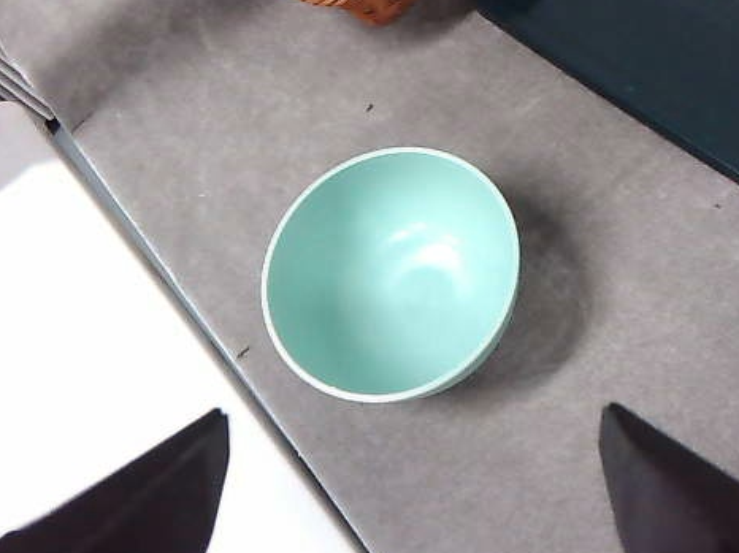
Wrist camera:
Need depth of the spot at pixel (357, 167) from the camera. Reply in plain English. The range from the camera to the spot at pixel (357, 167) is 34 cm.
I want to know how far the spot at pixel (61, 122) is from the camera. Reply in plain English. Relative to the camera, the spot at pixel (61, 122) sits at a depth of 51 cm.
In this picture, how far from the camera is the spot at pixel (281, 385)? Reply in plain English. Along the camera's viewing axis, the spot at pixel (281, 385) is 38 cm out.
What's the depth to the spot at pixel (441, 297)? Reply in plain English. The distance between the lens and the spot at pixel (441, 297) is 36 cm.
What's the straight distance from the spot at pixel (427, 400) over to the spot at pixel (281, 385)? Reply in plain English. As the crow flies, the spot at pixel (427, 400) to the spot at pixel (281, 385) is 8 cm.
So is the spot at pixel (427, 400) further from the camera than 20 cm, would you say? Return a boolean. true
